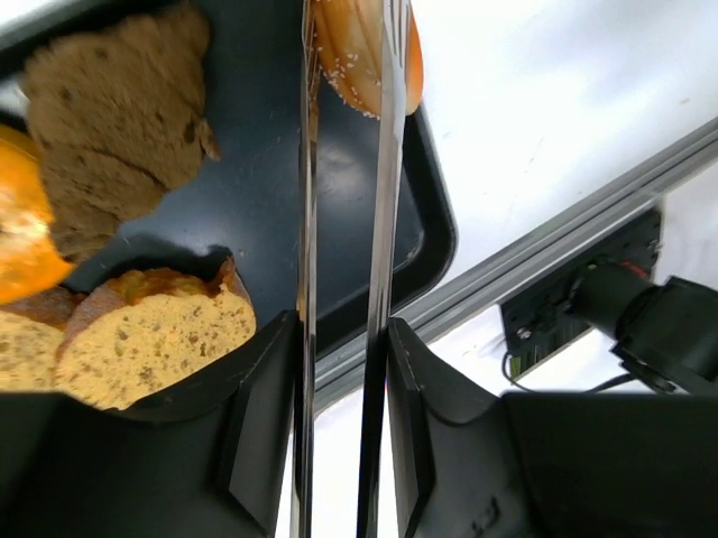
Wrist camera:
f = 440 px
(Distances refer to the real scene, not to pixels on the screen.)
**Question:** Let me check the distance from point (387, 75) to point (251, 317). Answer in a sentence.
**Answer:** It's about 177 millimetres.

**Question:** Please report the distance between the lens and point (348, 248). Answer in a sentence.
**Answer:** The depth is 310 millimetres.

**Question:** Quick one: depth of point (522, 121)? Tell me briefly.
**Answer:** Approximately 323 millimetres.

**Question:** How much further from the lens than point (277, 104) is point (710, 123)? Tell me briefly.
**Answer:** Just about 170 millimetres.

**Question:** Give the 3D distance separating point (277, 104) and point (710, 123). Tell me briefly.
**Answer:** Around 420 millimetres, point to point.

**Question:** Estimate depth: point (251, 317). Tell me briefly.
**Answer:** Looks like 276 millimetres.

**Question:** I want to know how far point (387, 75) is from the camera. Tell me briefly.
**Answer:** Maybe 148 millimetres.

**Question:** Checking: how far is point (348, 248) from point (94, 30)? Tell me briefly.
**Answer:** Around 184 millimetres.

